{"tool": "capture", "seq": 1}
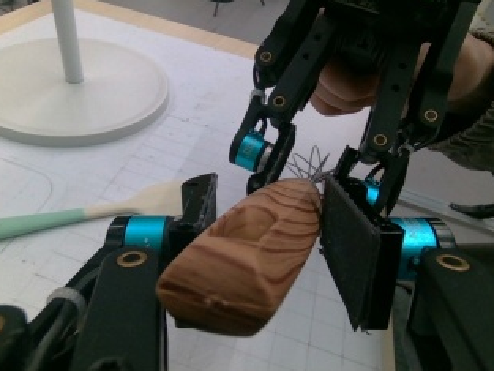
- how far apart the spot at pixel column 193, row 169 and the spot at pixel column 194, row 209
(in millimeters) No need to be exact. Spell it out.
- Two hundred forty-one millimetres
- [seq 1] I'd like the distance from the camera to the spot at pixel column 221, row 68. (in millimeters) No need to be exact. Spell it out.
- Four hundred seventy-six millimetres
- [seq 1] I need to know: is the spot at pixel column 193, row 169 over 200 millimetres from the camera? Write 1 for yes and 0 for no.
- 1
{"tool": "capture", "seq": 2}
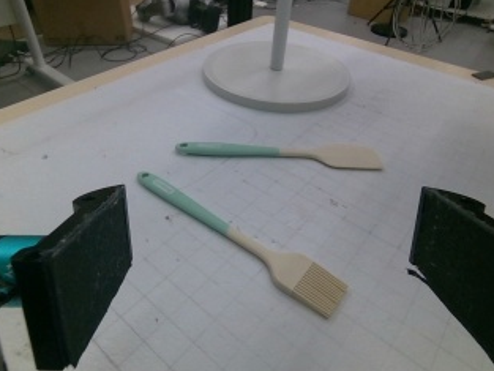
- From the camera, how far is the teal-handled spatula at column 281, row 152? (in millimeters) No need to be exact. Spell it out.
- Three hundred fifty-two millimetres
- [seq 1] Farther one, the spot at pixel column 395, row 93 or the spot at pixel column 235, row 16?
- The spot at pixel column 235, row 16
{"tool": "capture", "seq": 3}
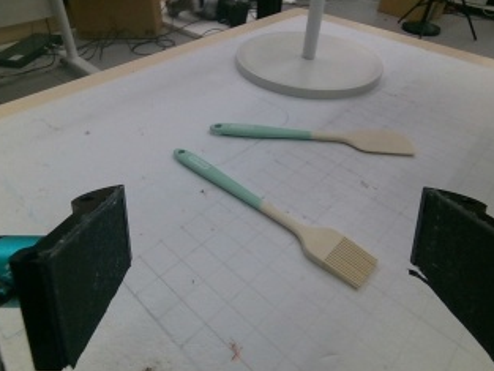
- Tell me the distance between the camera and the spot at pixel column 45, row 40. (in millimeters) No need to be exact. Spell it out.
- One thousand nine hundred thirty millimetres
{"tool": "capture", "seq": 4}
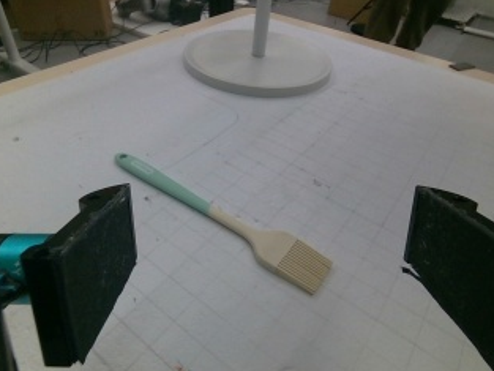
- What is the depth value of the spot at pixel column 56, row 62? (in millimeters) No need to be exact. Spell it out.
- One thousand seven hundred sixty millimetres
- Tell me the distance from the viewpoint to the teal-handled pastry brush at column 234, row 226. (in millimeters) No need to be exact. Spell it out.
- Two hundred fifty-three millimetres
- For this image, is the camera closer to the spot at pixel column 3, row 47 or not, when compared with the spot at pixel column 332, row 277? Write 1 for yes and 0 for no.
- 0
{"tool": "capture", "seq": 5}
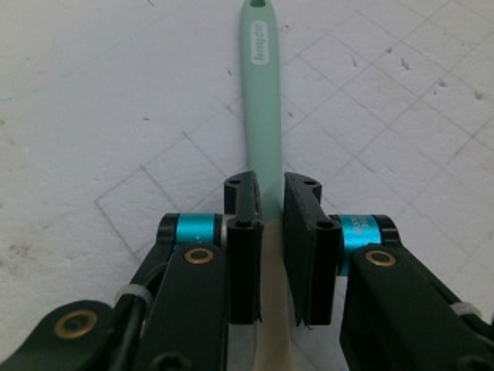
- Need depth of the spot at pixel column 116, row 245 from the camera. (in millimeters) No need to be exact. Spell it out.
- One hundred eight millimetres
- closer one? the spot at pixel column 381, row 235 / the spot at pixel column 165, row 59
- The spot at pixel column 381, row 235
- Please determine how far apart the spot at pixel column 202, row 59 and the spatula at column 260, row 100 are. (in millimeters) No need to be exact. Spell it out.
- Thirty-six millimetres
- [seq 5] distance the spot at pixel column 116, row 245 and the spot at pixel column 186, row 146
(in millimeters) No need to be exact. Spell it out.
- Forty-two millimetres
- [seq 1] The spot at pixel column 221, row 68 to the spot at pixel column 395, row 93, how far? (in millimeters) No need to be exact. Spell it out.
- Three hundred seventy millimetres
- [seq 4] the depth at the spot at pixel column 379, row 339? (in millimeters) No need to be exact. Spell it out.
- Two hundred three millimetres
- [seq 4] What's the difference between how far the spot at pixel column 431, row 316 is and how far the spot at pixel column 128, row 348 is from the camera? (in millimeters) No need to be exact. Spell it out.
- Thirty-two millimetres
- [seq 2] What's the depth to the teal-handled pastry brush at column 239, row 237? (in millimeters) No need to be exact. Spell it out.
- Two hundred sixty-six millimetres
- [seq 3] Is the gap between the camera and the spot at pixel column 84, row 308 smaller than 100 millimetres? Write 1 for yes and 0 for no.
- 1
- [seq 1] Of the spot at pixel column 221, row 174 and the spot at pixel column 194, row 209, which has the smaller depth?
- The spot at pixel column 194, row 209
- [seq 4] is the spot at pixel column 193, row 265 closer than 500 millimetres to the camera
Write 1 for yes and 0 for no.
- 1
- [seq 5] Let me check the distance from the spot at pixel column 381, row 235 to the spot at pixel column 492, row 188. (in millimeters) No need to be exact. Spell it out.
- Seventy-one millimetres
